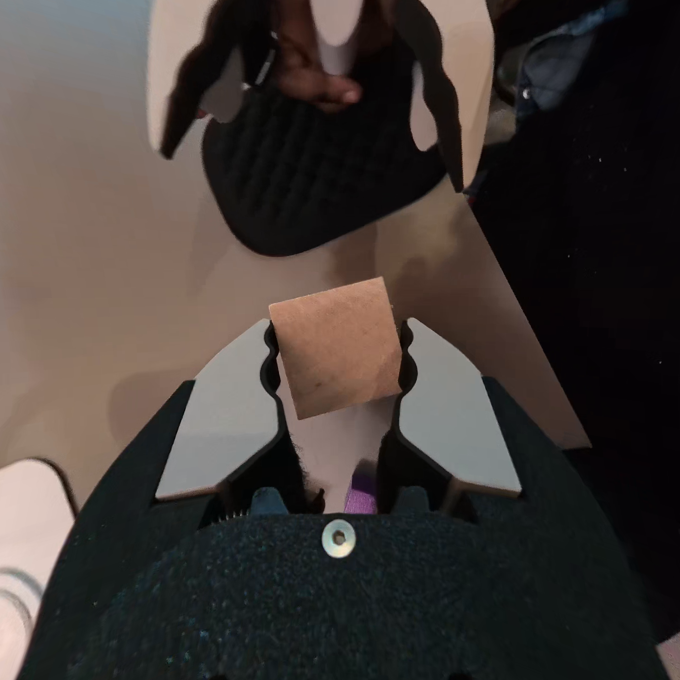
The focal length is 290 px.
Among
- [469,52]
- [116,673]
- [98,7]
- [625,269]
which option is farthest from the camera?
[98,7]

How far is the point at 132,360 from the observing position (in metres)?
0.23

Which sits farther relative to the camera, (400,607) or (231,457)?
(231,457)

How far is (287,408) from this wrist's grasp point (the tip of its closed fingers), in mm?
106

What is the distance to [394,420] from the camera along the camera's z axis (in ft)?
0.25

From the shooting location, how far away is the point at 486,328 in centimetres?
21.2

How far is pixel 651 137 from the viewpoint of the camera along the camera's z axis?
19.0 centimetres

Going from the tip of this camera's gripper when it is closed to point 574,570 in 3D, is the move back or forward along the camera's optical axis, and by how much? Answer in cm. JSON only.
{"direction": "back", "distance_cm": 9.6}

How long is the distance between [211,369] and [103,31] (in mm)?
344

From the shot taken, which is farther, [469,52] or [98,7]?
[98,7]

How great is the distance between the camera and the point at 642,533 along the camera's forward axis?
0.18 meters

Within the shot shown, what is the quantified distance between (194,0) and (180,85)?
2.8cm

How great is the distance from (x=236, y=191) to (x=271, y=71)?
0.07m

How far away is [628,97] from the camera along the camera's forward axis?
0.678ft

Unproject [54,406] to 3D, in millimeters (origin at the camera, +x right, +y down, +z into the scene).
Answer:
(-233, 54, 233)

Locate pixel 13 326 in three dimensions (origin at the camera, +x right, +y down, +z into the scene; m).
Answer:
(-0.272, -0.011, 0.237)

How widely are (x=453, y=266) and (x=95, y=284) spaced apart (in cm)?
28.7

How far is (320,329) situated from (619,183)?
0.813 feet

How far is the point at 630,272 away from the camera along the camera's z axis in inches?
7.93

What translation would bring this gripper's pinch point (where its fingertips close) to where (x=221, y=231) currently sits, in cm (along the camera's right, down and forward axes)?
(-9.5, -7.9, 8.5)

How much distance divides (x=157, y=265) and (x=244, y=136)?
0.12 m

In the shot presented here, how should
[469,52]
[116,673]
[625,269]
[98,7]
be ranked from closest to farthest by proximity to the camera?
[116,673] < [469,52] < [625,269] < [98,7]

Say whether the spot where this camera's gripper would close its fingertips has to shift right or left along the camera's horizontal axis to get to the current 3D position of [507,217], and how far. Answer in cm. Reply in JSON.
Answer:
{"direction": "right", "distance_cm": 13.6}

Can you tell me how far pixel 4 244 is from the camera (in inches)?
9.47

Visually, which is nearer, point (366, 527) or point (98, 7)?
point (366, 527)

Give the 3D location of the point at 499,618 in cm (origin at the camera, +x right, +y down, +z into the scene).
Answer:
(2.3, 4.0, 4.1)

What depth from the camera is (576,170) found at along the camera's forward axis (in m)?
0.23
